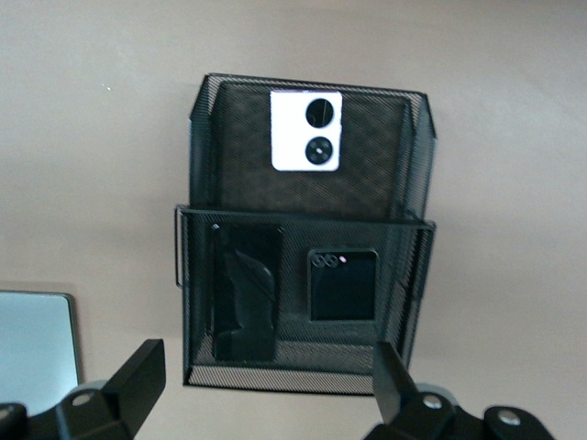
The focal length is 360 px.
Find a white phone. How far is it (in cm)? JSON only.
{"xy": [306, 131], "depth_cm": 38.4}
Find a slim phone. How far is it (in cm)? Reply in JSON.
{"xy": [247, 291], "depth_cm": 37.9}
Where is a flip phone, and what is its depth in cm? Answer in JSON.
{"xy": [342, 285], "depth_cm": 36.8}
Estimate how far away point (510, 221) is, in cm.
50.0
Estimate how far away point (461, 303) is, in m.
0.53
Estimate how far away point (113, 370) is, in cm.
55.8
